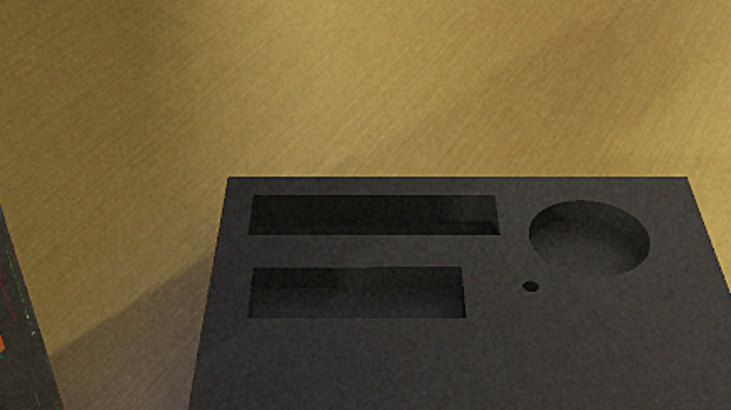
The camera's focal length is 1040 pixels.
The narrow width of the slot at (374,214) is 2.5 cm.
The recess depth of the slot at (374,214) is 1.5 cm.
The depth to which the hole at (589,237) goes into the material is 1.0 cm.
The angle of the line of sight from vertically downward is 52°.
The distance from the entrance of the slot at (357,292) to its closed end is 1.0 cm.
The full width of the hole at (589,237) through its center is 4.5 cm.
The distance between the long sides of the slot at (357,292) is 2.7 cm.
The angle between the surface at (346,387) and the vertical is 90°.
